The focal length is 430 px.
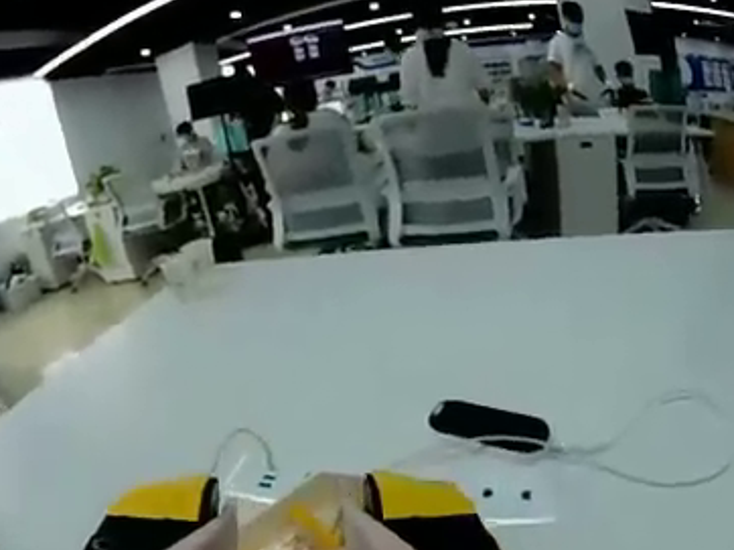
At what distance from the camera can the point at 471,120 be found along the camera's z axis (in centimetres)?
147.3

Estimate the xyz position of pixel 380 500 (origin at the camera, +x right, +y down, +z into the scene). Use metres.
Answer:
(0.005, 0.052, 0.090)

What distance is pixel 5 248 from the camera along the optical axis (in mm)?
3529

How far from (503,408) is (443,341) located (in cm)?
15.0

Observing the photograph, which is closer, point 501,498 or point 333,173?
point 501,498

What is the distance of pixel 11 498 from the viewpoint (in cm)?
31.5

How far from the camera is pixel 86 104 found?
180.51 inches

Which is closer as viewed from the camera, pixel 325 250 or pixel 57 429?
pixel 57 429

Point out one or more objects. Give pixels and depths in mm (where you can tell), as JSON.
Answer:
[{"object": "white strip", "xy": [501, 498], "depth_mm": 306}, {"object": "white cable", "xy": [668, 484]}]

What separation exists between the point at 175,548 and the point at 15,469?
21.23 inches

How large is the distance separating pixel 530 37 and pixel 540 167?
158.83 inches

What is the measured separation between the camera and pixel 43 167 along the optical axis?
4032 millimetres

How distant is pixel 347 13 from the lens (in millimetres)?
5131

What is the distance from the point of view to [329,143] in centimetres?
180.9

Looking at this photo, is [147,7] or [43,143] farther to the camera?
[43,143]

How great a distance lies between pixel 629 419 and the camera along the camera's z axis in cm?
34.9

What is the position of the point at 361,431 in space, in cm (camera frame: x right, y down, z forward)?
(-0.2, 15.6, 41.2)

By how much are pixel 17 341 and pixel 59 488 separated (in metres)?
3.307
